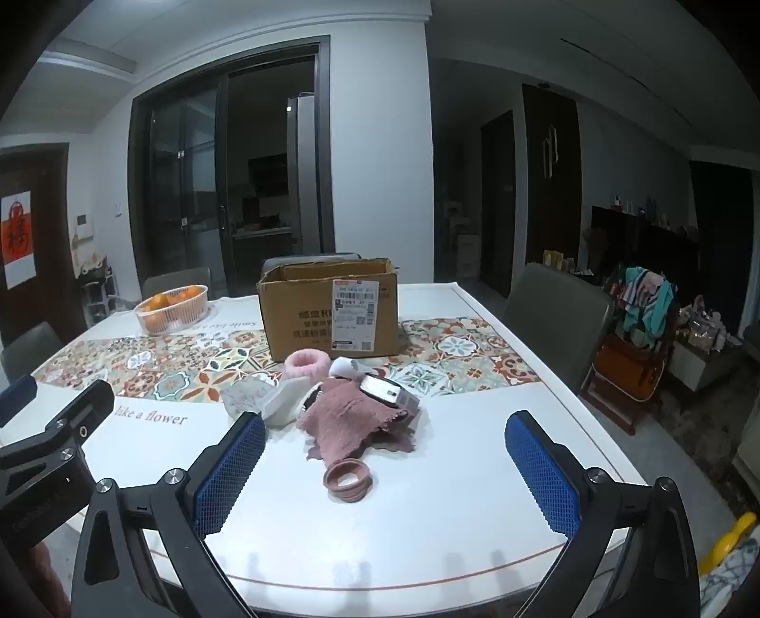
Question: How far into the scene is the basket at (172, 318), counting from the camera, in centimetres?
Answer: 65.0 cm from the camera.

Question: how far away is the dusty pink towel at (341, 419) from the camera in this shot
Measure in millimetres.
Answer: 308 mm.

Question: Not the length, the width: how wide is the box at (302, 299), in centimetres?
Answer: Around 22.8 cm across.

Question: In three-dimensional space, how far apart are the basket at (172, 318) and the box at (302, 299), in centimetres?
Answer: ~48.7 cm

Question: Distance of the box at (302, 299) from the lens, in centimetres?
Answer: 45.8 cm.

